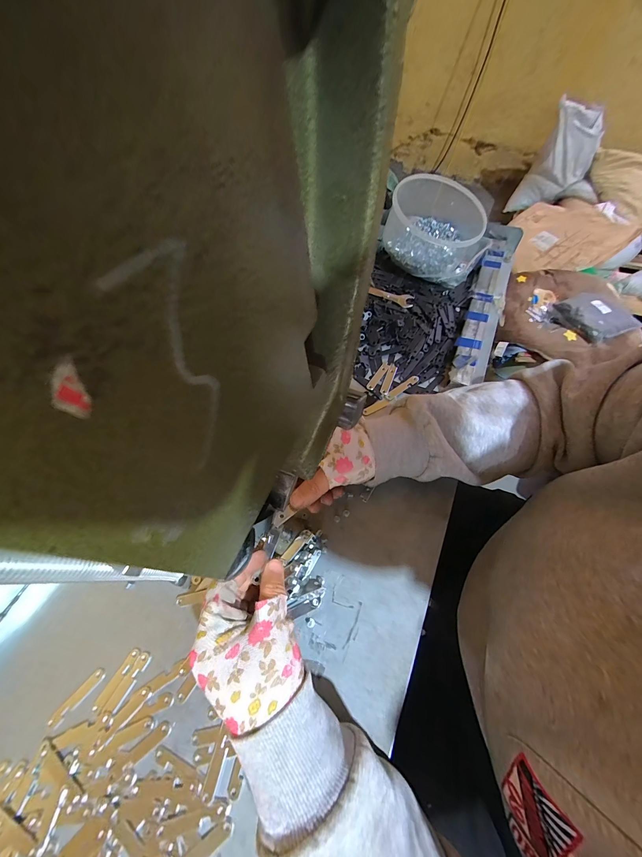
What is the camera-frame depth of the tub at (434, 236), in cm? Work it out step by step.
Edges: (435, 174), (435, 284)
Physical size parallel to the image plane ≈ 18.2 cm
Size in the image = 284 − 174 = 110 px
Focal length ≈ 300 px
Distance = focal length × physical size / size in the image = 300 × 18.2 / 110 = 49.6 cm
